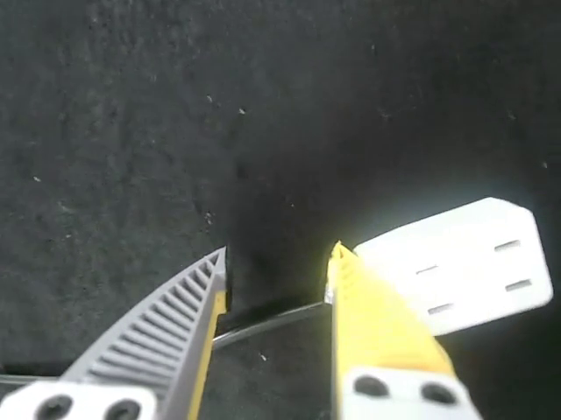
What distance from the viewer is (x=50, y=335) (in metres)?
0.14

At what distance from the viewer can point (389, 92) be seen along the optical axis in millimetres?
125

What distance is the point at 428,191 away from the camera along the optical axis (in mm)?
128

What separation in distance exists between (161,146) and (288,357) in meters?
0.08

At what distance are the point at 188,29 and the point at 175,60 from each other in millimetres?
10

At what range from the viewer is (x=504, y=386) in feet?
0.44

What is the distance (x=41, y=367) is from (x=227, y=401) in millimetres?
65

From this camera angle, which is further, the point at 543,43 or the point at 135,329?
the point at 543,43

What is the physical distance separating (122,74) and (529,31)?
126mm

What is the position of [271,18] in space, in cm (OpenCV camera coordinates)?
(0.0, -5.7, 12.3)

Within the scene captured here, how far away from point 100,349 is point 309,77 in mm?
94

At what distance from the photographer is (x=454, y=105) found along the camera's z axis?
12.4 centimetres

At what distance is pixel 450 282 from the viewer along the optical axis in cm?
11.7

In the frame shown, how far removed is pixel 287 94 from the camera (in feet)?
0.41

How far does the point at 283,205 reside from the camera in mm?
130

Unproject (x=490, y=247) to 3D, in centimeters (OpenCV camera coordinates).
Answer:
(6.3, 1.2, 11.5)

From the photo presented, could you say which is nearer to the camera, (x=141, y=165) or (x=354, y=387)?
(x=354, y=387)

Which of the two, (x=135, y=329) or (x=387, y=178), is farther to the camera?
(x=387, y=178)

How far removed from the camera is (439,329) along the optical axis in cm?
11.9

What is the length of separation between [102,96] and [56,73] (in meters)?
0.02

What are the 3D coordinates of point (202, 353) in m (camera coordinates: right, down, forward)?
(-0.016, 0.036, 0.096)
